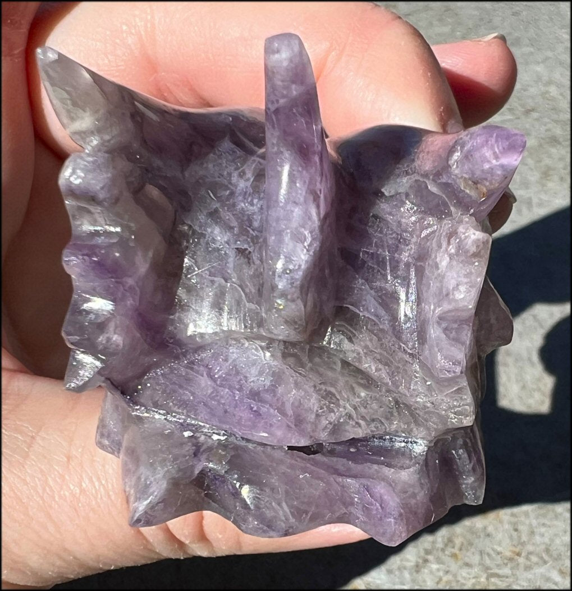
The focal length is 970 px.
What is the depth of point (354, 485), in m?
0.136
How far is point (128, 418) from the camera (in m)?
0.136
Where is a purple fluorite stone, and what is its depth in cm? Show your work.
Location: (279, 304)
Edge pixels: (48, 48), (453, 502)
Span in pixels = sqrt((453 - 48)^2 + (502 - 48)^2) = 608 px
True span ≈ 8.2 cm
Depth = focal length * true span / span in pixels = 970 * 8.2 / 608 = 13.1 cm
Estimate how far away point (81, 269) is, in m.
0.122
